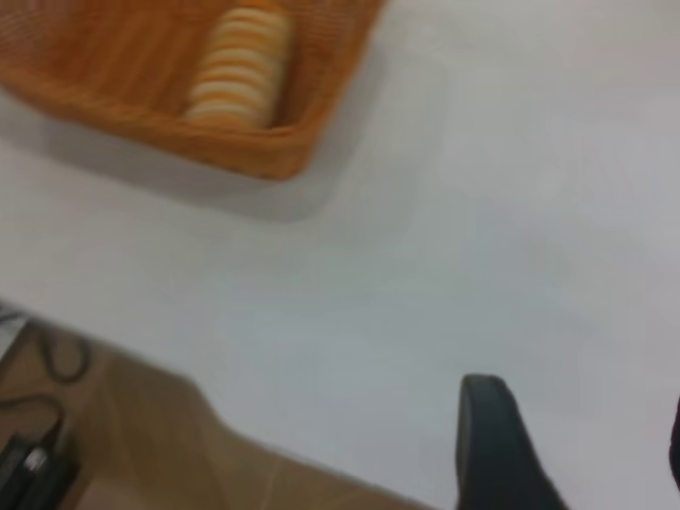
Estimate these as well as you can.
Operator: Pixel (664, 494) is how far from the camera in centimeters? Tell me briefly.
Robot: Roughly 40.6cm from the viewpoint.
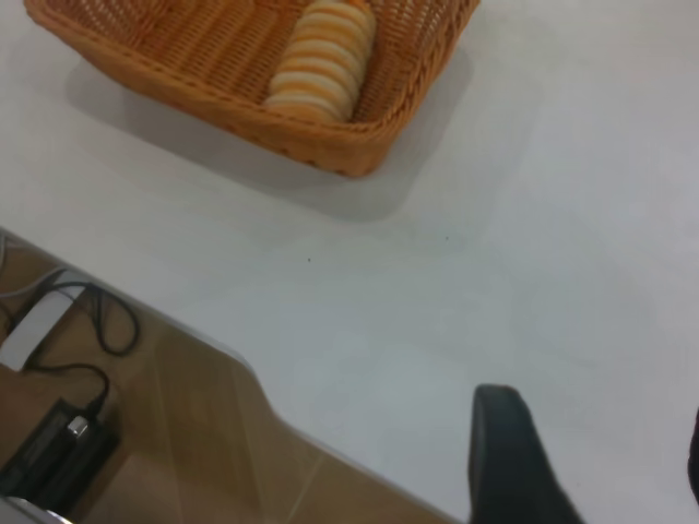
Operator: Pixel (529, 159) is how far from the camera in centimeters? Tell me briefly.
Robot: Roughly 52.4cm from the viewpoint.
